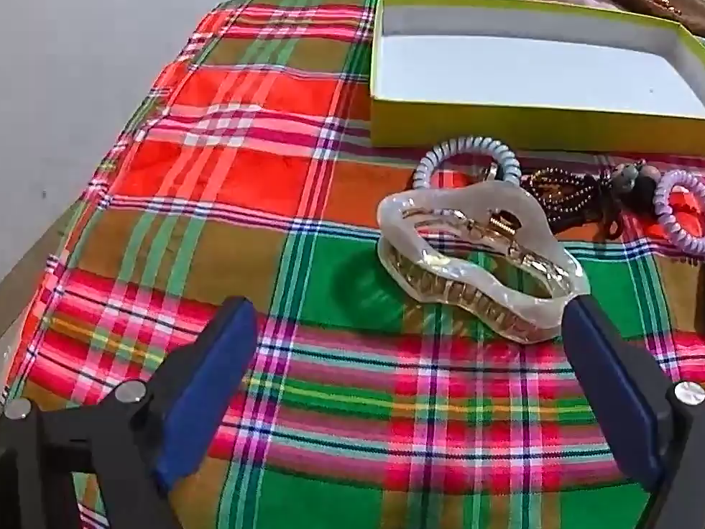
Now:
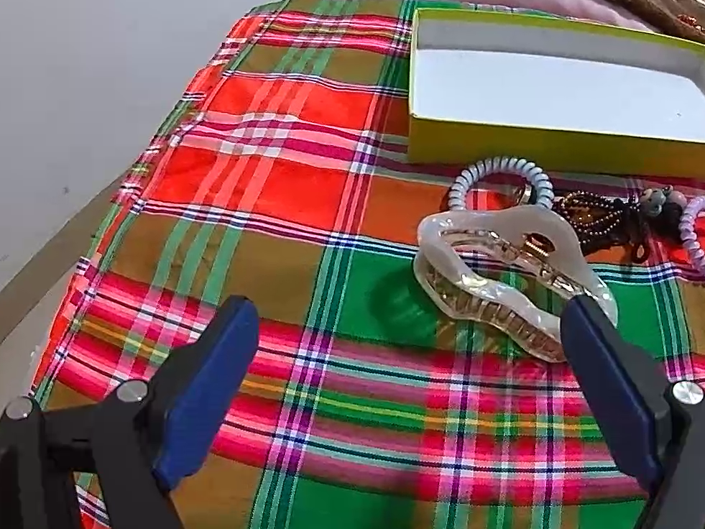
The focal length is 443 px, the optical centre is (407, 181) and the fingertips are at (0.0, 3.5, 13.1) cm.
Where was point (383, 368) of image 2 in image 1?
[348, 354]
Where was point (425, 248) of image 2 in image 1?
[387, 229]
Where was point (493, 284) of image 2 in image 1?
[456, 262]
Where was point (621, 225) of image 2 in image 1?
[593, 201]
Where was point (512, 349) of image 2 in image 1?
[482, 331]
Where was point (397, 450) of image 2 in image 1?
[365, 438]
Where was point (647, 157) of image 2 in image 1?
[618, 132]
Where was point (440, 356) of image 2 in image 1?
[407, 340]
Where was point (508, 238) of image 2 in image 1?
[473, 216]
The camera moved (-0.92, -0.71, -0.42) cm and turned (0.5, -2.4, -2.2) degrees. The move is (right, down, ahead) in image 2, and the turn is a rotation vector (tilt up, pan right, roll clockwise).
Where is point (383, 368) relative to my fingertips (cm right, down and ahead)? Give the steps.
Match in image 1: (348, 354)
Lens distortion: too large to triangulate
Estimated depth: about 17.2 cm
Right of the camera: about -1.0 cm
Down from the camera: about 7.8 cm
Offset = (right, down, depth) - fingertips = (-1.0, 7.8, 17.2) - (0.0, 3.5, 13.1) = (-1.0, 4.3, 4.1) cm
Would the fingertips close on that exact spot? no
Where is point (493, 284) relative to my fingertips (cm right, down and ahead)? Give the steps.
Match in image 1: (456, 262)
Lens distortion: too large to triangulate
Estimated depth: about 16.4 cm
Right of the camera = (x - centre x) * depth / focal length = (493 - 407) * 16.4 / 443 = 3.2 cm
Down from the camera = (y - centre y) * depth / focal length = (284 - 181) * 16.4 / 443 = 3.8 cm
Offset = (right, down, depth) - fingertips = (3.2, 3.8, 16.4) - (0.0, 3.5, 13.1) = (3.2, 0.3, 3.3) cm
Would the fingertips close on that exact spot? no
